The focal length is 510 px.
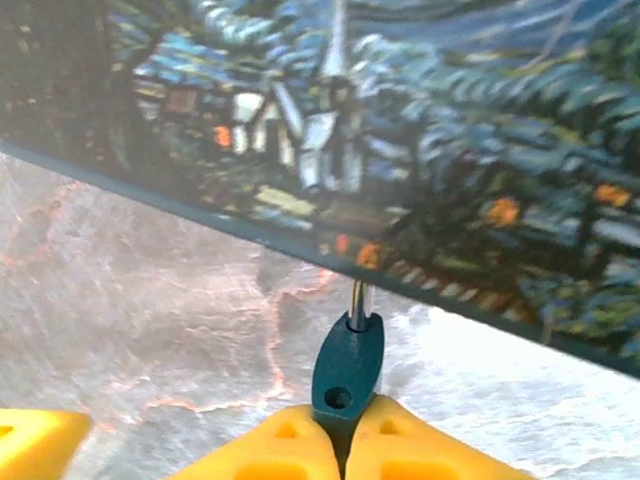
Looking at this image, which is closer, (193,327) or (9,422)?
(9,422)

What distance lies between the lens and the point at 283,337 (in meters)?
0.185

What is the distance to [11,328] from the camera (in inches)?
11.60

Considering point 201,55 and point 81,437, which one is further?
point 81,437

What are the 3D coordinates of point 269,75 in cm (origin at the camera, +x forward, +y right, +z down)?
(5.7, -0.6, -1.8)

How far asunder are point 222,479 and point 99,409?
243 mm

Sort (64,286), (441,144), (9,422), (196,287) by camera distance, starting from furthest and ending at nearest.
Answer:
(64,286)
(196,287)
(9,422)
(441,144)

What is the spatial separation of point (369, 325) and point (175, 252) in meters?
0.122

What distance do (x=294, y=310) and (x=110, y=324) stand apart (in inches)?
4.27

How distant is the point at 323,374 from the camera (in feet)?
0.290

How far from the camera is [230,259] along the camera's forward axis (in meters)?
0.183

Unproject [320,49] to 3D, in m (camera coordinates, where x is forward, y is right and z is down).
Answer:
(0.053, 0.000, -0.020)

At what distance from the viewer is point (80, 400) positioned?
0.935ft

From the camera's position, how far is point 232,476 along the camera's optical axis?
6.8 cm

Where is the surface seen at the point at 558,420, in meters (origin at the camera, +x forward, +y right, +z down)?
(0.141, 0.068, 0.051)

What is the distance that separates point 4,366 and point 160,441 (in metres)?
0.129

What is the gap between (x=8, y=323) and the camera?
0.293 meters

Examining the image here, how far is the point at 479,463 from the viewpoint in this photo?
0.069 m

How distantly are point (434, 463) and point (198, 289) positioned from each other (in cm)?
14.3

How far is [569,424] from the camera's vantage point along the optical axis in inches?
5.52

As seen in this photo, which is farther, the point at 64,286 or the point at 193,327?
the point at 64,286

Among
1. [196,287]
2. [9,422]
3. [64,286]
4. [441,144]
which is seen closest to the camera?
[441,144]

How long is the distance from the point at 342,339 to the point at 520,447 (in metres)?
0.093
